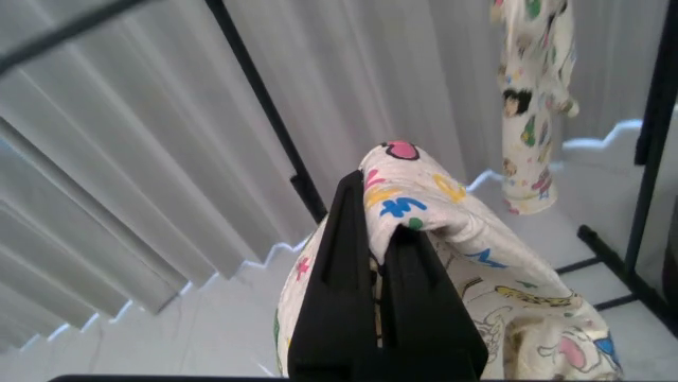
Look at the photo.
Query: How far into the scene is the spot at pixel x=357, y=83, counting from the camera?
Result: 123 cm.
Query: depth of the spot at pixel x=455, y=136
Result: 137 cm.
Query: The spot at pixel x=593, y=292: more than 240 cm from the lens or not?
Result: No.
Query: I'm trying to tell which is farther from the camera, the spot at pixel x=646, y=70 or the spot at pixel x=99, y=339.
Result: The spot at pixel x=99, y=339.
Query: How far does the spot at pixel x=72, y=131 lie from the point of view of this shot?
Result: 119 cm.
Query: Depth estimate for the spot at pixel x=285, y=171, please.
Result: 142 cm.
Query: In three-dimensional space, how far apart are the spot at pixel x=72, y=131 and the spot at pixel x=455, y=136?
Result: 141 cm.
